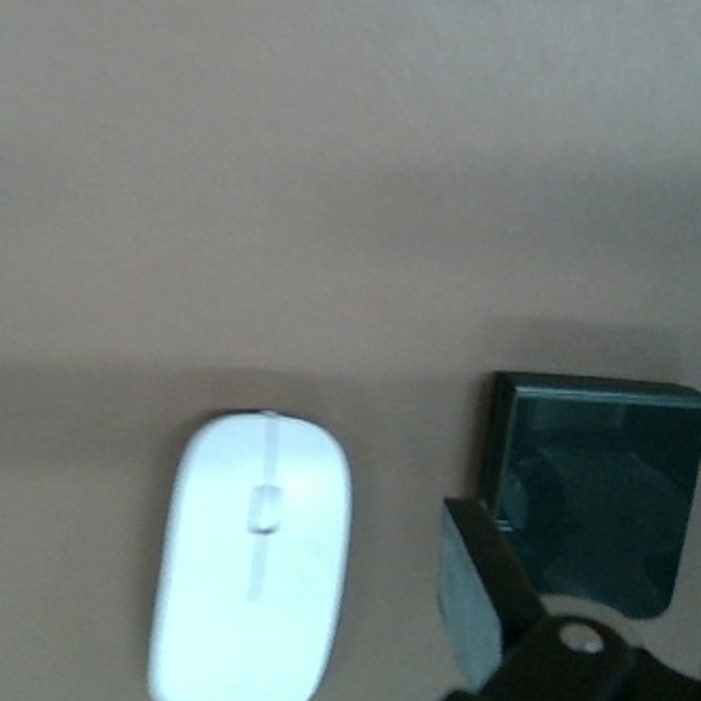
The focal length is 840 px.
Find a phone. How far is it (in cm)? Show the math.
Location: (596, 491)
Edges: (564, 595), (604, 379)
Size in pixels = √((604 − 564)² + (595 − 379)²) = 220 px
Actual size ≈ 7.2 cm
Distance from the camera = focal length × actual size ÷ size in pixels = 840 × 7.2 ÷ 220 = 27.5 cm
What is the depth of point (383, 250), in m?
0.272
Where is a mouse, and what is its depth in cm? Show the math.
Location: (250, 564)
Edges: (162, 555), (343, 581)
Size in pixels = √((343 − 162)² + (581 − 555)²) = 183 px
Actual size ≈ 5.8 cm
Distance from the camera = focal length × actual size ÷ size in pixels = 840 × 5.8 ÷ 183 = 26.6 cm
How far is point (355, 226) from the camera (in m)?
0.270
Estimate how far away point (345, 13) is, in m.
0.259
